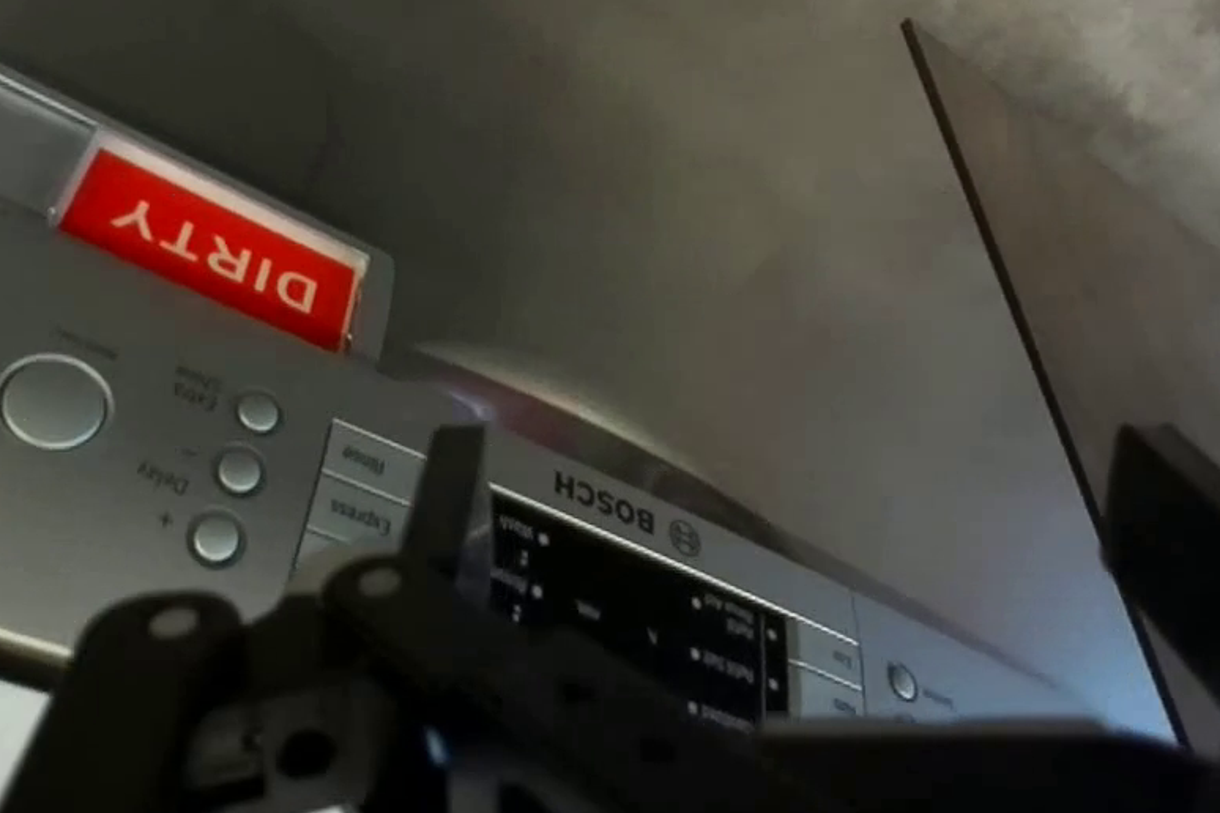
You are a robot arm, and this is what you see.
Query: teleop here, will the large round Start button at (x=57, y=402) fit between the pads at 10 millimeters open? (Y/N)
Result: N
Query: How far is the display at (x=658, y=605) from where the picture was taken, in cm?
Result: 31.5 centimeters
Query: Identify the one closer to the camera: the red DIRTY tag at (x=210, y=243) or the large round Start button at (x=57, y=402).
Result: the large round Start button
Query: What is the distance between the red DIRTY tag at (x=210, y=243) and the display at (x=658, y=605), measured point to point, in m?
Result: 0.155 meters
